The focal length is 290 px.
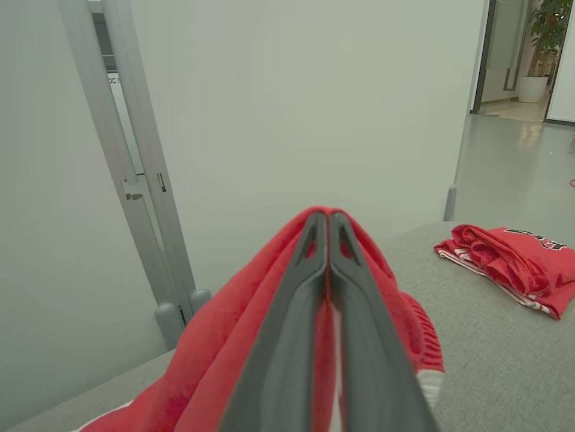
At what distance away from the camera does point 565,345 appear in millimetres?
300

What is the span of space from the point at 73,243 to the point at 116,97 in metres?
0.244

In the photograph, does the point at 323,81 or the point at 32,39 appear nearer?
the point at 32,39

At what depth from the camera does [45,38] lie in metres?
0.384

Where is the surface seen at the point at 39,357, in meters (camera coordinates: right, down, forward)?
(-0.430, 0.246, 0.531)

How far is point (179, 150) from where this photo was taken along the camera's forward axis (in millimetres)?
521

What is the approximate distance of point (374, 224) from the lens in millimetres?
874

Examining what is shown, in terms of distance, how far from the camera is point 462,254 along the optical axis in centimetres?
44.4

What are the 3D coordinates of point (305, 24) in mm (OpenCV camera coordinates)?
(36, -373, 548)

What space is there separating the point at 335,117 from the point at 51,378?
2.493 feet

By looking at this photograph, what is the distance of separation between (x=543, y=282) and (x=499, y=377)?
6.47 inches

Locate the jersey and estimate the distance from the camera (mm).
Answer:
(530, 267), 367 mm

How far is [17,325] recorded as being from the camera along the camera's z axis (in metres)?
0.495

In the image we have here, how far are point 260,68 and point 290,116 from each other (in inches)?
4.34

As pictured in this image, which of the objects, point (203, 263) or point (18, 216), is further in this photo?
point (203, 263)

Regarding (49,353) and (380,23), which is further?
(380,23)

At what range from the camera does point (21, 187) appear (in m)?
0.432

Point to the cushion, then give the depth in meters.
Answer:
(560,371), 0.272 meters

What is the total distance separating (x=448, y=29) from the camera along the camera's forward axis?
29.48 inches
